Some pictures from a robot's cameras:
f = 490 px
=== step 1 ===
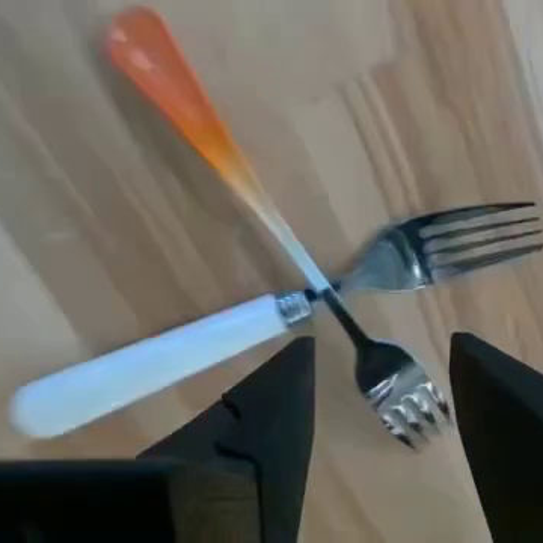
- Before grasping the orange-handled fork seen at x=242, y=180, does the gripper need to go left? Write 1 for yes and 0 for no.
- 1
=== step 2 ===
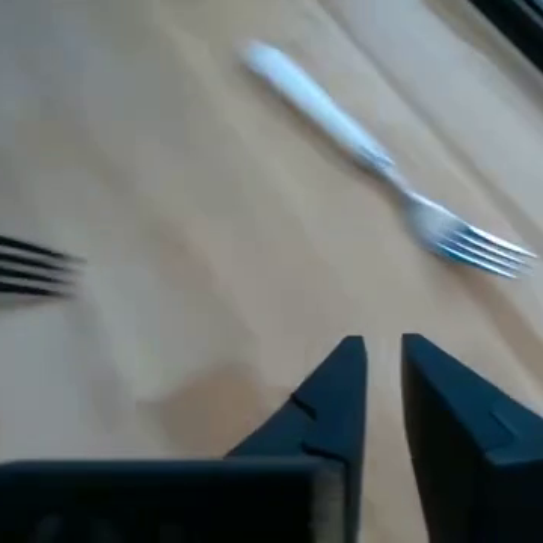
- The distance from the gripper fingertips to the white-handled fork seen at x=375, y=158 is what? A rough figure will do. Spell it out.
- One hundred forty-five millimetres.
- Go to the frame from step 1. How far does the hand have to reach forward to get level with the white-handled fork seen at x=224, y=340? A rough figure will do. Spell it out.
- Forty millimetres.
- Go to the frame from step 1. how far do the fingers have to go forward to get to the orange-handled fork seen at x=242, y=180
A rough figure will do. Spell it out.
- Fifty-four millimetres.
